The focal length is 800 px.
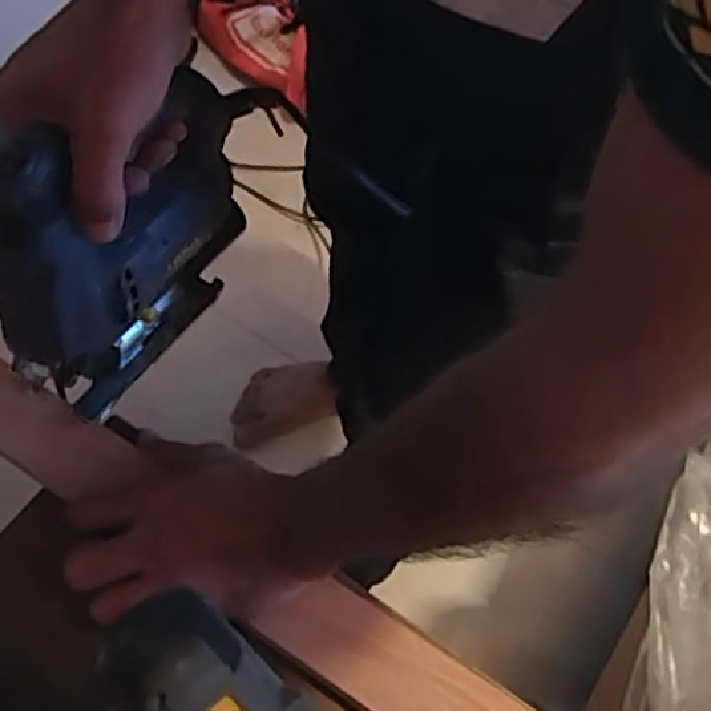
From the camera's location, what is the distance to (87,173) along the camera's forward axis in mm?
367

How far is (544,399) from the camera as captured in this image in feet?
0.798

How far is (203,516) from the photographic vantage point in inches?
16.61

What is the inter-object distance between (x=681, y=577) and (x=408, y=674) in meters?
0.199

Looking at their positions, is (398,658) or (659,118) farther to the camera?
(398,658)

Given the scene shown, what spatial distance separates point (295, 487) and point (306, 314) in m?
0.844

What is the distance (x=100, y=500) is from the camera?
44.4 cm

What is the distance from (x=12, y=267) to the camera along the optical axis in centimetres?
39.6

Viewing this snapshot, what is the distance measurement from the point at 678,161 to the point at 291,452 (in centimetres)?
93.3

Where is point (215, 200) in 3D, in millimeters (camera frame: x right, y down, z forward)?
(-90, -99, 507)

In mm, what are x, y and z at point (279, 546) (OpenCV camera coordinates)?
(-42, 105, 434)

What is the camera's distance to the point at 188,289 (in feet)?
1.834

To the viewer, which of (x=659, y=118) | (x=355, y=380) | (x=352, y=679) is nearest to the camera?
(x=659, y=118)

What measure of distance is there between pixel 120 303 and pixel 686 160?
13.60 inches

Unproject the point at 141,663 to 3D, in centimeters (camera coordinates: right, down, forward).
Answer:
(-6.9, 10.0, 24.9)

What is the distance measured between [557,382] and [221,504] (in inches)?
9.71

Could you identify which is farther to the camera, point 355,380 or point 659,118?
point 355,380

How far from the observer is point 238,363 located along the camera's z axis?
123.5 cm

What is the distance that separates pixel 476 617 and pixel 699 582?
1.858 ft

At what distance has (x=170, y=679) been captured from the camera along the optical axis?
243 millimetres

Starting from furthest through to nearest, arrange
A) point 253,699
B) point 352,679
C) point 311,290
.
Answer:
point 311,290
point 352,679
point 253,699

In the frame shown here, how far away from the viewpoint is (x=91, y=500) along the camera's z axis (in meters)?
0.446
